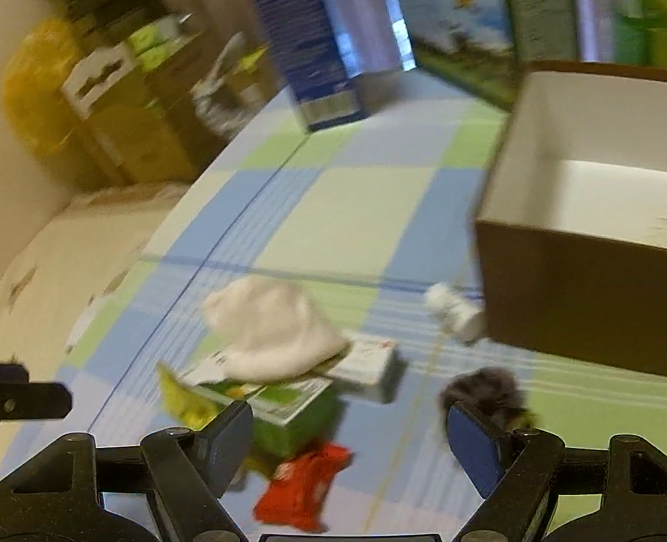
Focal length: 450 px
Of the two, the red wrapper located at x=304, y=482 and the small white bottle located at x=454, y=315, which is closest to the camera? The red wrapper.
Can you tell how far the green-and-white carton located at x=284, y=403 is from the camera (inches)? 11.5 in.
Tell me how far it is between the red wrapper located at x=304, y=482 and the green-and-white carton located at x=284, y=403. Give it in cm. 5.4 cm.
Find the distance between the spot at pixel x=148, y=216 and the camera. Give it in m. 1.251 m.
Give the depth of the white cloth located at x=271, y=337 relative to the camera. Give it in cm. 31.6 cm.
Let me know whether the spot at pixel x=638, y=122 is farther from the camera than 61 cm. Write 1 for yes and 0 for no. 0
